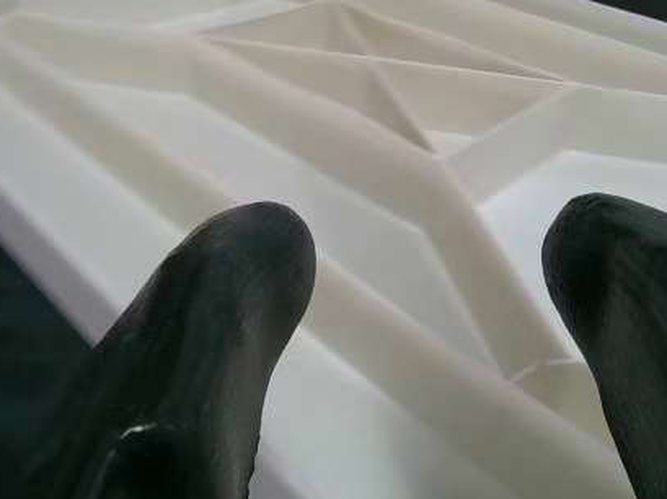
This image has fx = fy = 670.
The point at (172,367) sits 64mm from the camera.
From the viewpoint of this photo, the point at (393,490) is 130mm away.
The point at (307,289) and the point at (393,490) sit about 50mm from each other.
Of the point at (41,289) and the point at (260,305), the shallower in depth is the point at (260,305).
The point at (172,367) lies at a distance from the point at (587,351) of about 55mm.
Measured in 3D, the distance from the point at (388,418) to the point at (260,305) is 73mm.
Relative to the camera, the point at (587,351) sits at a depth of 90mm.
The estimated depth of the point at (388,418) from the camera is 144mm.
